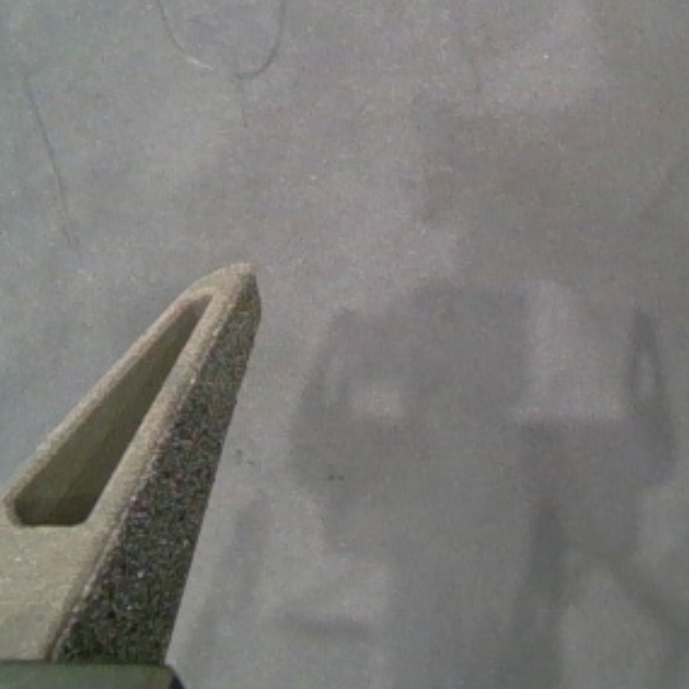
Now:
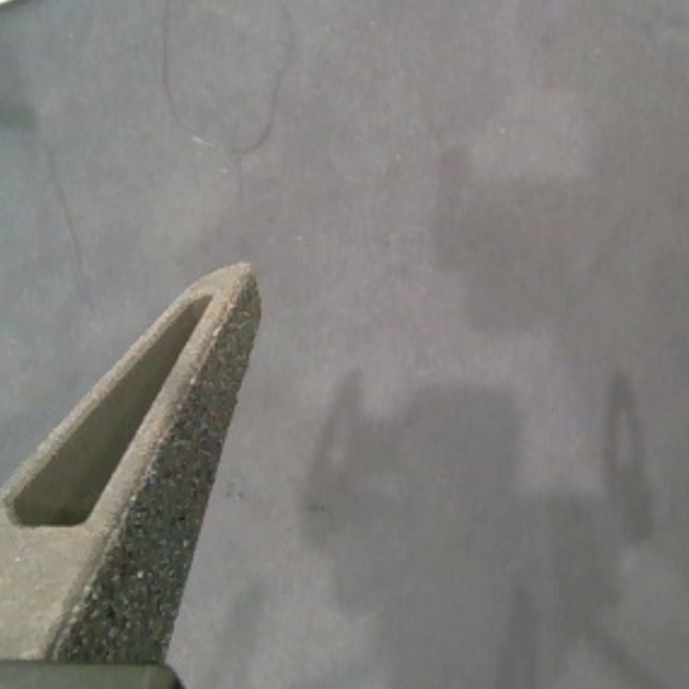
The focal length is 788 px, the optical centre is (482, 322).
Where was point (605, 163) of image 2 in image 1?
[662, 94]
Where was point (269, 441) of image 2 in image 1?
[281, 404]
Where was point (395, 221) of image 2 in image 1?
[421, 158]
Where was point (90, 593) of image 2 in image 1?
on the gripper
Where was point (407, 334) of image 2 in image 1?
[434, 288]
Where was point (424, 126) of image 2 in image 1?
[455, 48]
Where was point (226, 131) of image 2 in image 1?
[226, 51]
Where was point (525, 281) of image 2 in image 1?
[568, 230]
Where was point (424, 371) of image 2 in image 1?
[452, 329]
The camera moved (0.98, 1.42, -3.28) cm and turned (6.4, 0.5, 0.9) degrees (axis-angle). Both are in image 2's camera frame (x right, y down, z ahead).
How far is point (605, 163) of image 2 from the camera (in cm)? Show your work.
Same point in image 1: (662, 94)
Lens distortion: small
Without the rotation = (662, 94) rotated by (-6.4, -0.5, -0.9) degrees = (647, 184)
Parallax in x = 647 − 605 = 42 px
Pixels from centre = 647 − 482 = 165 px
Depth = (focal length × move right − pixels from centre × move ahead) ÷ parallax = (788 × 0.98 − 165 × (-3.28)) ÷ 42 = (772.24 − (-541.2)) ÷ 42 = 1313.44 ÷ 42 = 31.3 cm
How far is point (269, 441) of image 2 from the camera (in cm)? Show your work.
Same point in image 1: (281, 404)
Lens distortion: small
Without the rotation = (281, 404) rotated by (-6.4, -0.5, -0.9) degrees = (272, 498)
Parallax in y = 498 − 441 = 57 px
Pixels from centre = 498 − 322 = 176 px
Depth = (focal length × move down − pixels from centre × move ahead) ÷ parallax = (788 × 1.42 − 176 × (-3.28)) ÷ 57 = (1118.96 − (-577.28)) ÷ 57 = 1696.24 ÷ 57 = 29.8 cm
